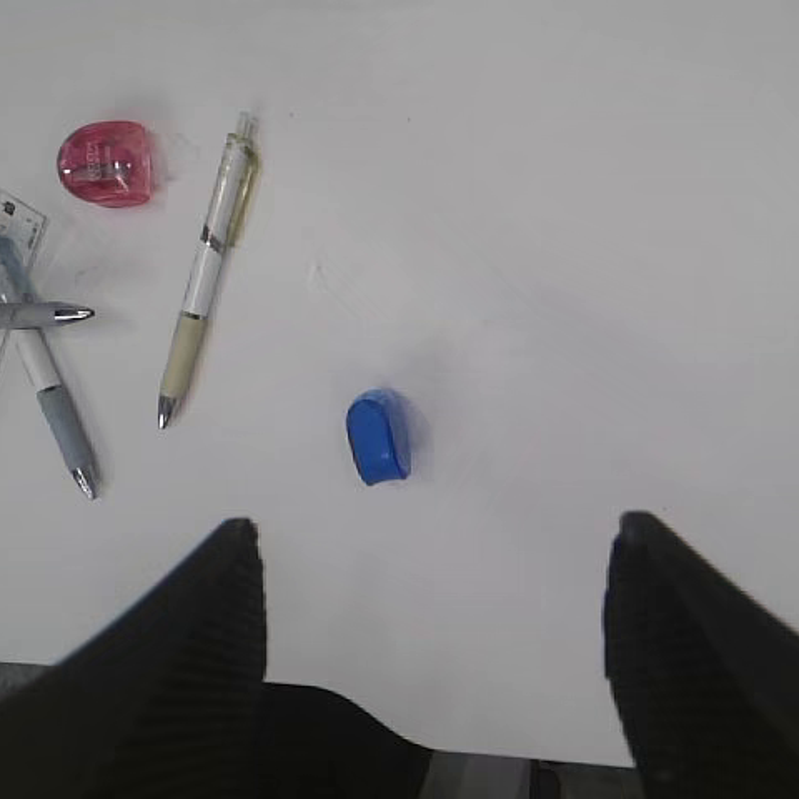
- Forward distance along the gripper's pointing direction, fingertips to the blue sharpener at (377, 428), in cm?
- 19.6 cm.
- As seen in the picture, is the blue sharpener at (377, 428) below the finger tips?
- No.
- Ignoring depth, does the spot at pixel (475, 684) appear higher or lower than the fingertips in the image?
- Lower.
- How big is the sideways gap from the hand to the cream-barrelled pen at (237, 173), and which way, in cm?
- Left by 8.2 cm.
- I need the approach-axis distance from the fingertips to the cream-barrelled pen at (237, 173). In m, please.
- 0.276 m.
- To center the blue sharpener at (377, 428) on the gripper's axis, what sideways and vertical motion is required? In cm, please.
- Left by 1.8 cm, down by 8.8 cm.
